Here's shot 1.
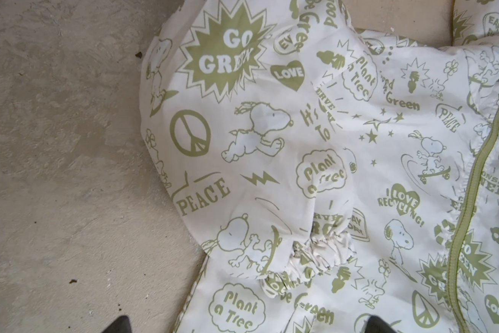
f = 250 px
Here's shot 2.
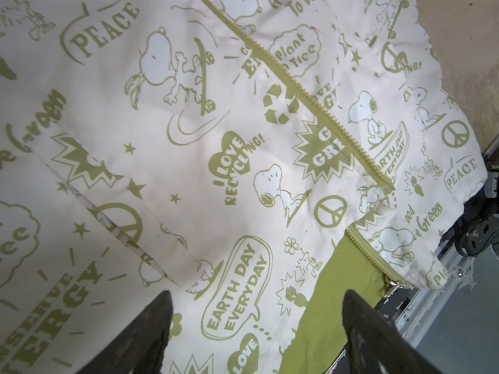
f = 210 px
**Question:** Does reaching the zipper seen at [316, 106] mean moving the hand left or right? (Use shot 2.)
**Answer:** right

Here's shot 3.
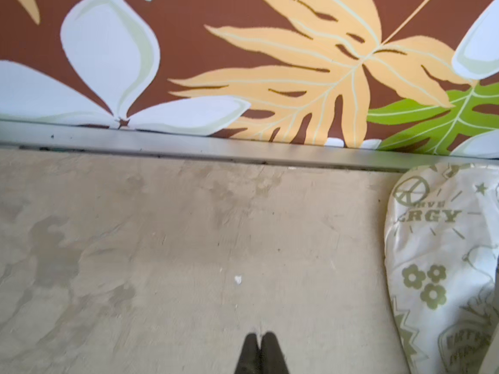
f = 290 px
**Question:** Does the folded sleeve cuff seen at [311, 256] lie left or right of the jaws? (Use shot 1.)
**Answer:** right

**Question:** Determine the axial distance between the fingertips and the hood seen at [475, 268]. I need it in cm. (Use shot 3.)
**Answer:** 9.8

